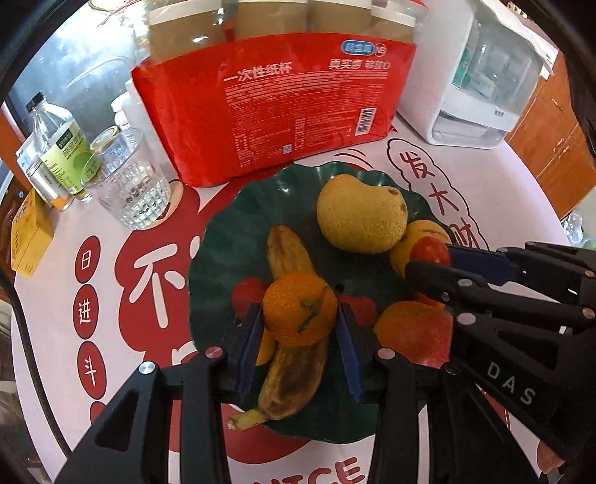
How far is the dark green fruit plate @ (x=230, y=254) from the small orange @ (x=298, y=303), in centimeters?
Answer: 10.0 cm.
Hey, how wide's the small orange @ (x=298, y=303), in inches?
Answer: 1.4 in.
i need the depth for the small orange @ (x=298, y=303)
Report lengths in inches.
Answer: 4.0 in.
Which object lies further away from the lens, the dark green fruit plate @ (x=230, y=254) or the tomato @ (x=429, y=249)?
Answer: The dark green fruit plate.
